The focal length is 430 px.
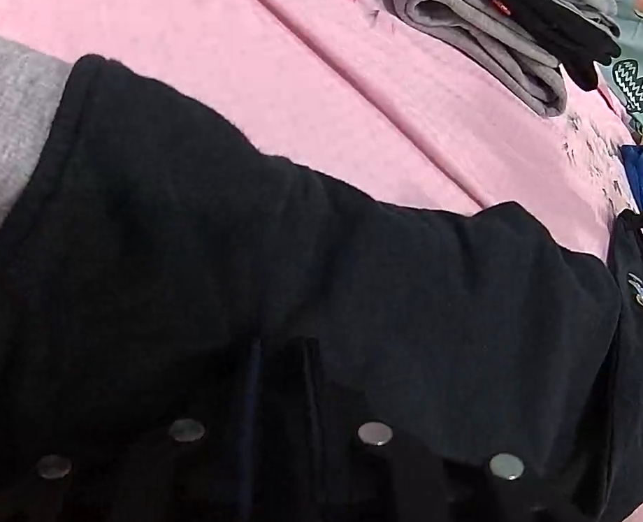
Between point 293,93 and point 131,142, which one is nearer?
point 131,142

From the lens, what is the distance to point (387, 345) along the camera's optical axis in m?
0.142

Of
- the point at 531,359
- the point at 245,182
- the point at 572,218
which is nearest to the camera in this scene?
the point at 245,182

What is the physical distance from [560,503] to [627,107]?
0.926 meters

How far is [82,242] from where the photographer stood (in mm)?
87

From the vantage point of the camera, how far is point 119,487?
6.0 centimetres

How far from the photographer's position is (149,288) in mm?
100

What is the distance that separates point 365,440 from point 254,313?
5.2cm

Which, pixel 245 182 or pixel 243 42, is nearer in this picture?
pixel 245 182

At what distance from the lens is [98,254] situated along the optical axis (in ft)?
0.299

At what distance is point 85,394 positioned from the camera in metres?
0.087

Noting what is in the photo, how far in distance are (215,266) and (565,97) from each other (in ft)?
1.404

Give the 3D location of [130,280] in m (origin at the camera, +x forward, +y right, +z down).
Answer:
(0.097, -0.046, 0.005)

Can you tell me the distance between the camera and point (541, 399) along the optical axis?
0.564 feet

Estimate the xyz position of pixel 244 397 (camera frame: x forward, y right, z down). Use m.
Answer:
(0.089, -0.016, 0.030)

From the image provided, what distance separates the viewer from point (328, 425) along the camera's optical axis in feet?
0.282

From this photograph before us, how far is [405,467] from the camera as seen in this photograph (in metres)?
0.072

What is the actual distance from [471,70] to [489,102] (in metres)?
0.035

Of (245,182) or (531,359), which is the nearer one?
(245,182)

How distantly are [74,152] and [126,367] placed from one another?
53mm

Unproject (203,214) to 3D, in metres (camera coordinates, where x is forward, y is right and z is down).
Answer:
(0.108, -0.030, -0.012)

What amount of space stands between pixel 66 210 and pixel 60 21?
132 millimetres

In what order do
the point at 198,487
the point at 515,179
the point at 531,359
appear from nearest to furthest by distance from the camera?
the point at 198,487, the point at 531,359, the point at 515,179
